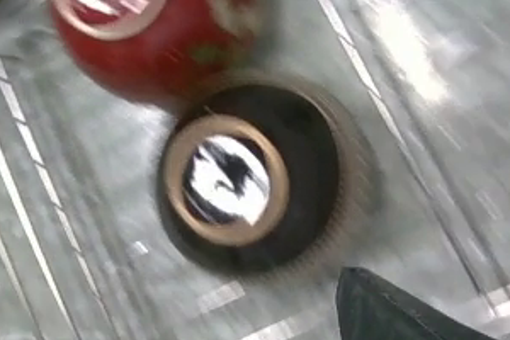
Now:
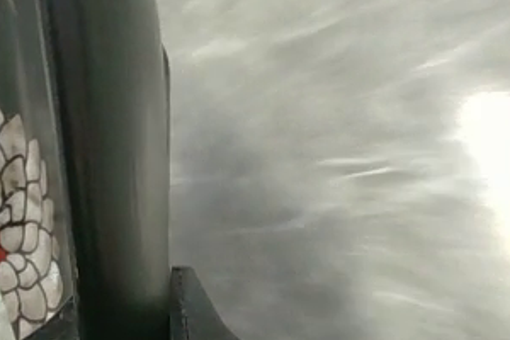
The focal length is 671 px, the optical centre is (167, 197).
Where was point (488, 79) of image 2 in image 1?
out of view
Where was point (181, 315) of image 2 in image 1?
on the gripper
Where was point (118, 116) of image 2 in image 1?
moved
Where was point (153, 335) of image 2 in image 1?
on the gripper
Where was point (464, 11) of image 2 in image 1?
out of view
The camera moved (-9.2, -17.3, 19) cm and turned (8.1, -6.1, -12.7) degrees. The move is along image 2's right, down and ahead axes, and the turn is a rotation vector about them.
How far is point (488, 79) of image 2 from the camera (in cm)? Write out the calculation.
Match in image 1: out of view, so can't triangulate
Depth by eye ≈ 27.5 cm
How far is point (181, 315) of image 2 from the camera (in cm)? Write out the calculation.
Match in image 1: it moves with the camera, so can't triangulate
Depth by eye ≈ 10.9 cm
